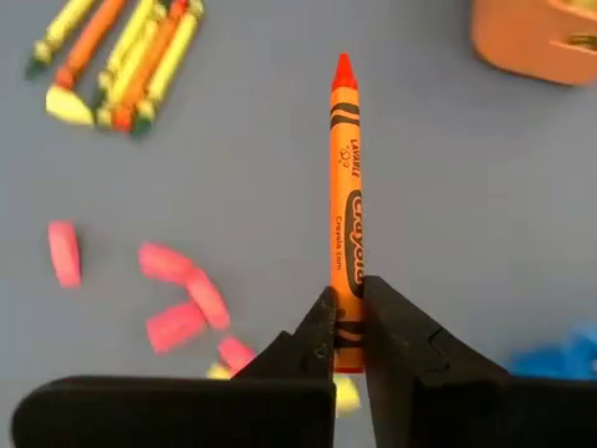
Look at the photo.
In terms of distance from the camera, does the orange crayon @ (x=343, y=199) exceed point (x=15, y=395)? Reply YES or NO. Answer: NO
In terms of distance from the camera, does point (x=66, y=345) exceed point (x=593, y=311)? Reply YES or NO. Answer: NO
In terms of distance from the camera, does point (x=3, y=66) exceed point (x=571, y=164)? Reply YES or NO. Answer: NO
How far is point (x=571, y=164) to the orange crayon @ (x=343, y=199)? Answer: 21.4 centimeters
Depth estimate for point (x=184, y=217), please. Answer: 20.6 centimeters
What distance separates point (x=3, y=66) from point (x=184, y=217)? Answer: 13.0 centimeters
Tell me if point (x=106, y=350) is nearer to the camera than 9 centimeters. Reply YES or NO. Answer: NO
